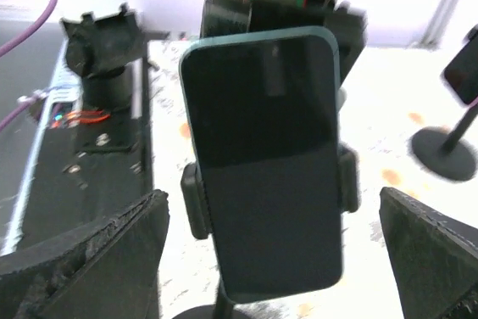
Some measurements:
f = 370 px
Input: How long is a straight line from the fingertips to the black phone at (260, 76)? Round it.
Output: I estimate 2 in.
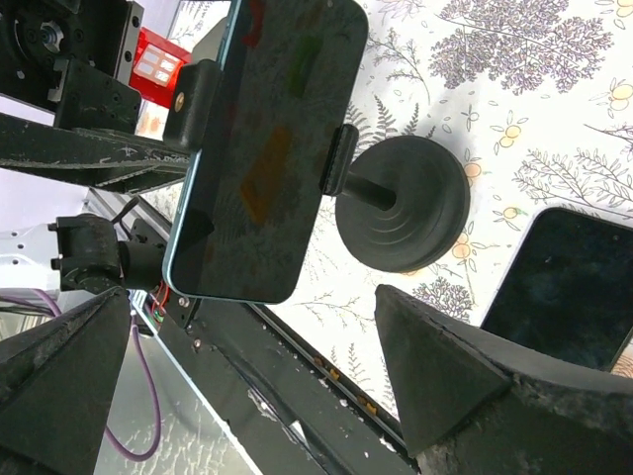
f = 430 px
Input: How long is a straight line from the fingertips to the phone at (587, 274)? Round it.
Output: I estimate 9 in.
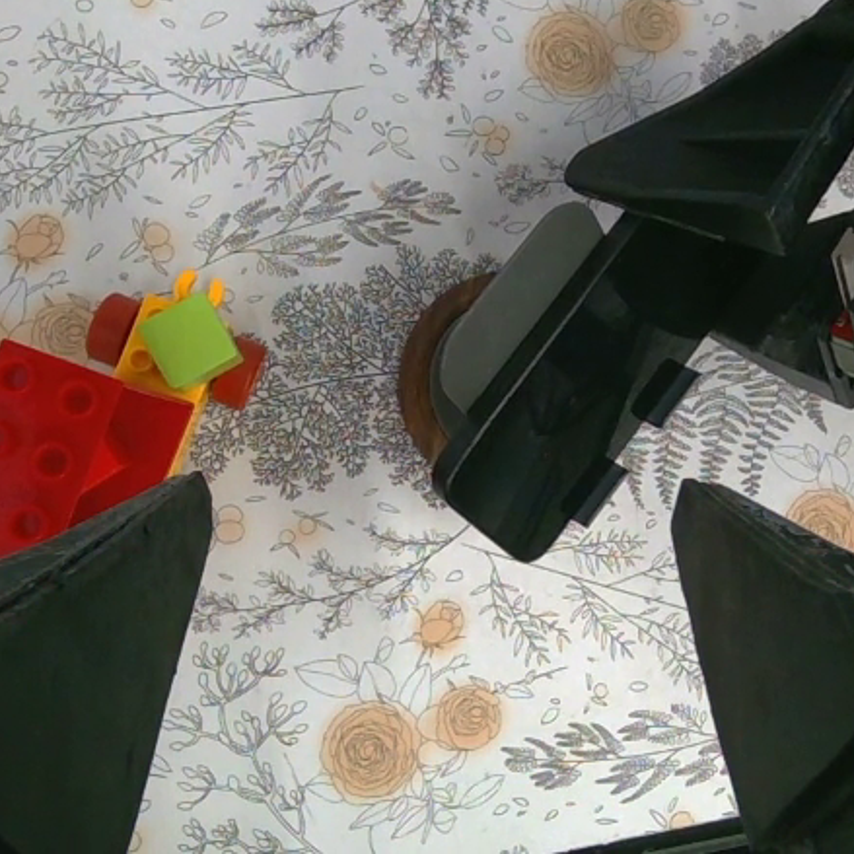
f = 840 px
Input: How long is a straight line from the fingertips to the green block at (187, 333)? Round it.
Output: I estimate 6 in.
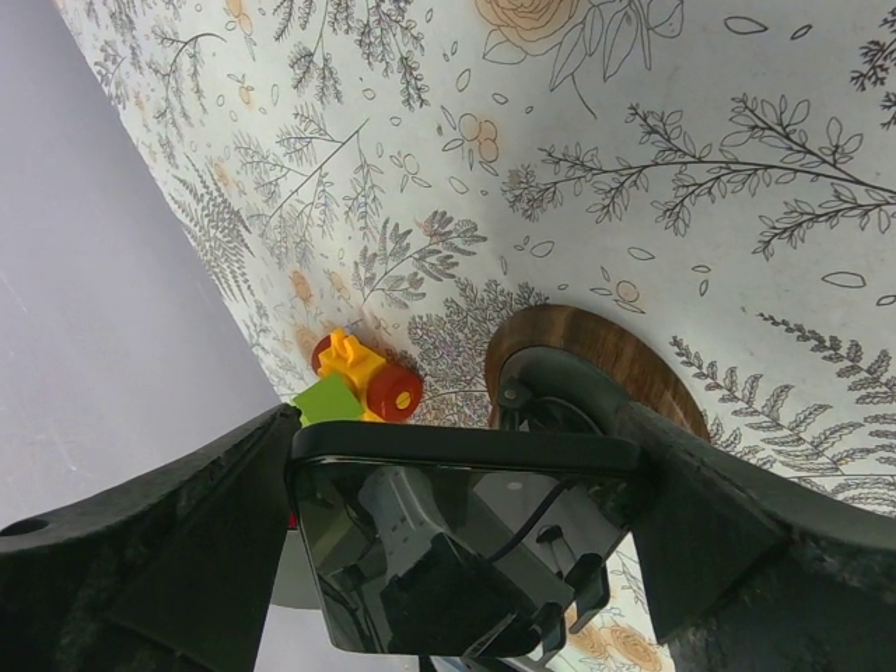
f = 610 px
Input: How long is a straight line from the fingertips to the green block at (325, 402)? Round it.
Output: I estimate 6 in.
